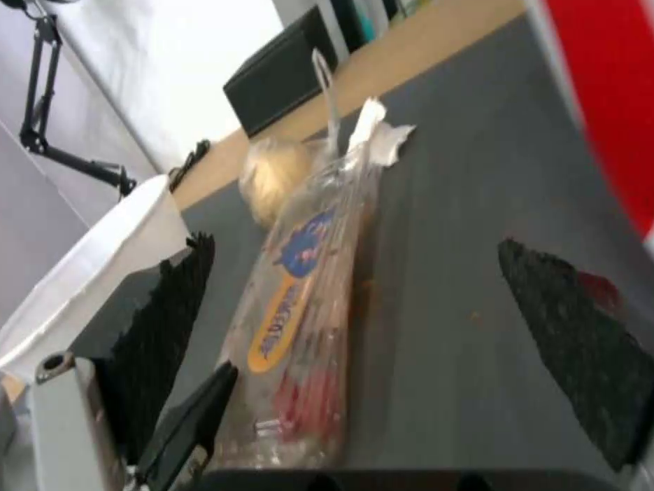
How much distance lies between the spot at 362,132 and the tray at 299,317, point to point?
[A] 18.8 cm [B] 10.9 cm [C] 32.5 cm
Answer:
A
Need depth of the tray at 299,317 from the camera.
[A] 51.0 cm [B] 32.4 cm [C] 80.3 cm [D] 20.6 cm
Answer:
D
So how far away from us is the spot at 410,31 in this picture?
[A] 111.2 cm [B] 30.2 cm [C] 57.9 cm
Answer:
C
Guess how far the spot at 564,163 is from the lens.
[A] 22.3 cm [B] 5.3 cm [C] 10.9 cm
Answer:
A
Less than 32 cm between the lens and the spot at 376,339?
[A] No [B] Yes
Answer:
B
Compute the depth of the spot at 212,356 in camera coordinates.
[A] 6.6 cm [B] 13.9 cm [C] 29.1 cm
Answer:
C
